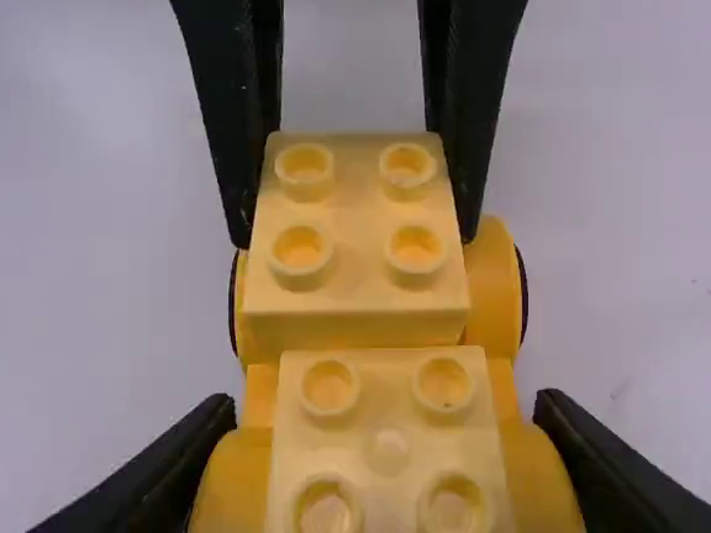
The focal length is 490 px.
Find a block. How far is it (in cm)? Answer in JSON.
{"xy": [386, 437], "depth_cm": 6.6}
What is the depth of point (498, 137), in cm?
17.1
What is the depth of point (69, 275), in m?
0.132
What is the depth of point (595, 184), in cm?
15.7
